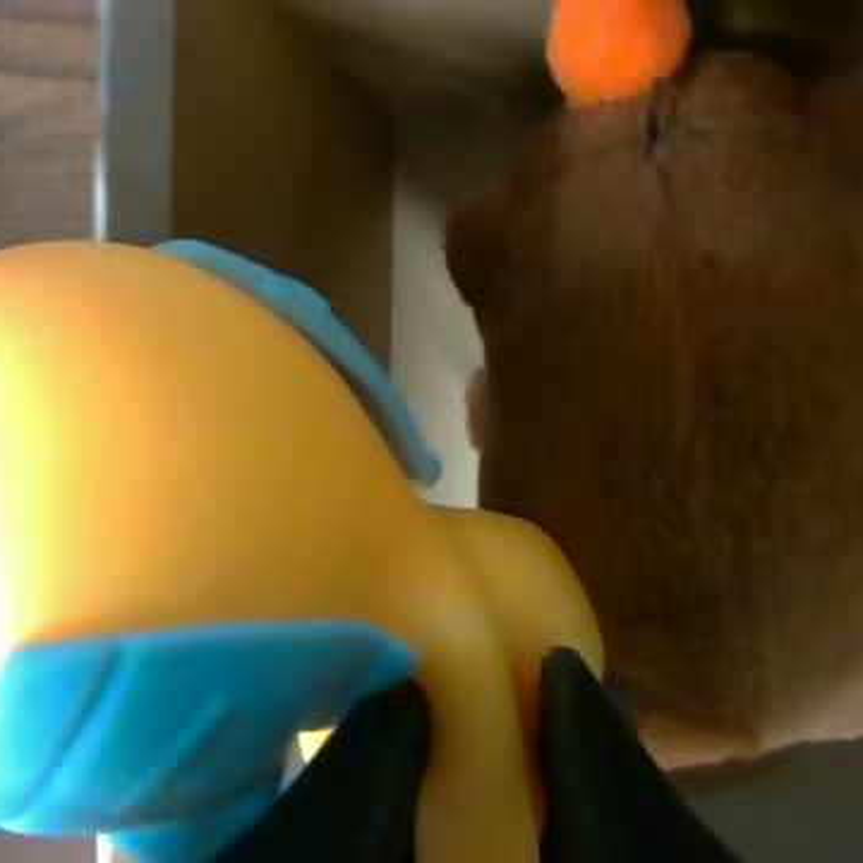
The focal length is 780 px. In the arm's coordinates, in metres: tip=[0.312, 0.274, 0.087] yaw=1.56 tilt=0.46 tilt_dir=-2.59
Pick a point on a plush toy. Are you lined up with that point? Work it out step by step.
Plush toy: pixel (710, 432)
Going straight down, the gripper lands at: (475, 713)
Error right in the image ≈ 0.028 m
Error up in the image ≈ 0.033 m
Image right, in the arm's axes = (cos(yaw), sin(yaw)) = (cos(1.56), sin(1.56)) = (0.011, 1.000)
Image up, in the arm's axes = (-sin(yaw), cos(yaw)) = (-1.000, 0.011)
Move = error right * image right + error up * image up = 0.028 * (0.011, 1.000) + 0.033 * (-1.000, 0.011) = (-0.033, 0.028) m
New position = tip + move = (0.312, 0.274) + (-0.033, 0.028) = (0.279, 0.302) m
Length of the move = sqrt((-0.033)^2 + 0.028^2) = 0.043 m
Lined up (within 0.02 m)? 0.043 >= 0.02, so no
